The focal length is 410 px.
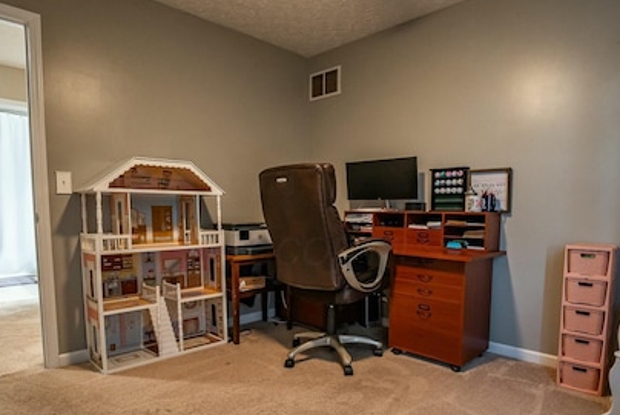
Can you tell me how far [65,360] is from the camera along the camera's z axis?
2.72 m

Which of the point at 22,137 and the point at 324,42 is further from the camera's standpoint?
the point at 22,137

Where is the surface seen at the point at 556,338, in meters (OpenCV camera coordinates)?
(1.59, 0.84, 2.43)

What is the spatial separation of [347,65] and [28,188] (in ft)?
13.7

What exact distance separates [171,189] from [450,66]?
7.16ft

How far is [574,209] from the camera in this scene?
7.83 feet

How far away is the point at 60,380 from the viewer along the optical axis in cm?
247

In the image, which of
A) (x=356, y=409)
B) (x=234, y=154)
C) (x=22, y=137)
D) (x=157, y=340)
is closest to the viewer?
(x=356, y=409)

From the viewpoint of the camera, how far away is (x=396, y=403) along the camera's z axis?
201cm

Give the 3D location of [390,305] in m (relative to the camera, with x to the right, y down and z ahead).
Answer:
(0.57, 0.68, 2.76)

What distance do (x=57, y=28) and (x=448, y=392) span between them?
10.4 feet

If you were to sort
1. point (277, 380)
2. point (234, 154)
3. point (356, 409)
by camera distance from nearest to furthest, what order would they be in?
point (356, 409), point (277, 380), point (234, 154)

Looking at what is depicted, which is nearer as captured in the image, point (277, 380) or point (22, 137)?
point (277, 380)

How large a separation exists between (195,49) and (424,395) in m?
2.95

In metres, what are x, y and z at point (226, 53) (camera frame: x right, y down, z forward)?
(-0.65, -1.23, 3.57)

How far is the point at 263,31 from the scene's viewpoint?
3.61m

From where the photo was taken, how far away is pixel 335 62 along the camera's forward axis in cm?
388

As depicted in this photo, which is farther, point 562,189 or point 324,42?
point 324,42

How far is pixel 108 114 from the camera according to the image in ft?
9.73

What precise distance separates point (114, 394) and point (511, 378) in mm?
2265

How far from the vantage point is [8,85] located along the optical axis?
15.0ft

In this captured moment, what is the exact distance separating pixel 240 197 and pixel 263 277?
2.44ft

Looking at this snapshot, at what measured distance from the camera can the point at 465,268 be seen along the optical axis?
93.6 inches
